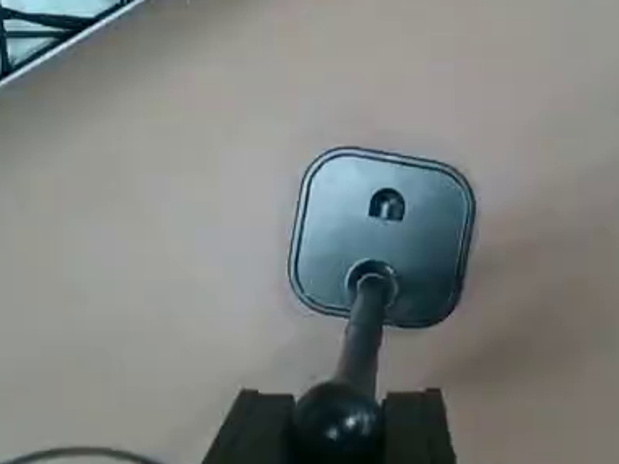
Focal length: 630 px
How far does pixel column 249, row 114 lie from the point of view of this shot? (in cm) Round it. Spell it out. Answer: Forty-seven centimetres.
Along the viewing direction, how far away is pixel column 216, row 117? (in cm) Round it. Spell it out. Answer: Forty-seven centimetres.
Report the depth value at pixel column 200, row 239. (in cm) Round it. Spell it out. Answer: Forty-eight centimetres.
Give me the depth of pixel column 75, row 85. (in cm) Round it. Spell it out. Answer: Forty-eight centimetres.
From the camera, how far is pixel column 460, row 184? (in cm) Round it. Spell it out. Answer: Forty-three centimetres.
